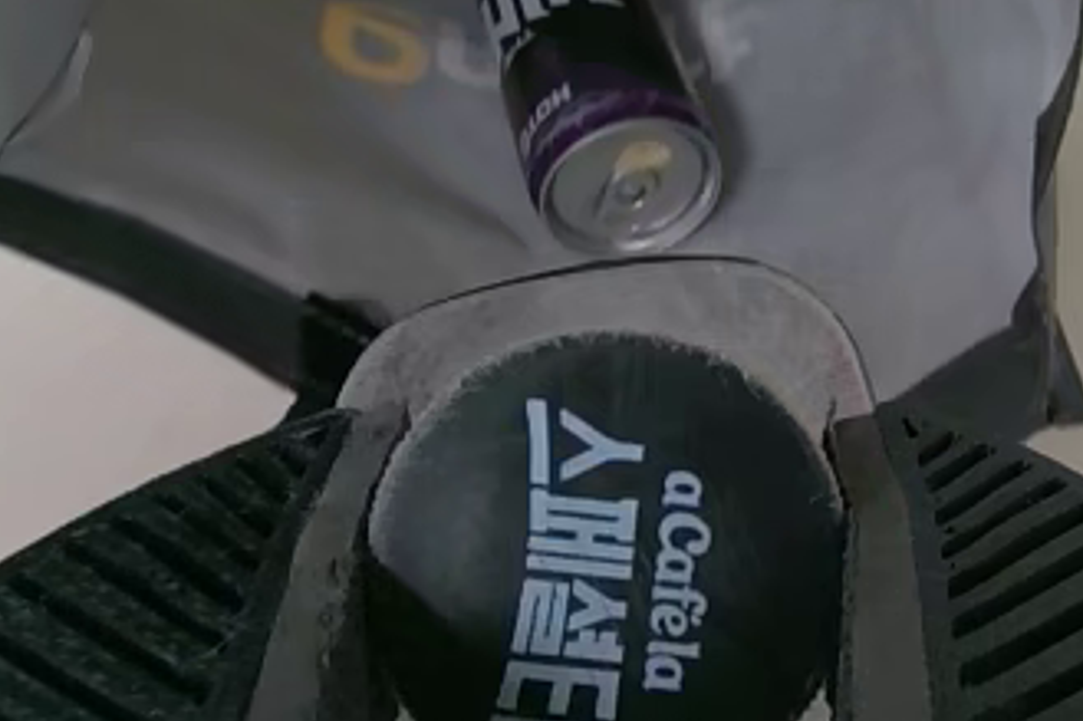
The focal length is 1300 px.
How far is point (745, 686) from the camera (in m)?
0.10
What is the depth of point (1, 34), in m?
0.25
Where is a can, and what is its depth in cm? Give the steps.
Pixel: (613, 130)
Edge pixels: (506, 81), (664, 34)
Apparent span = sqrt((664 - 506)^2 + (81 - 34)^2) = 165 px
True span: about 4.9 cm
Distance = focal length * true span / apparent span = 1300 * 4.9 / 165 = 38.6 cm
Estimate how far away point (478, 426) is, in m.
0.10
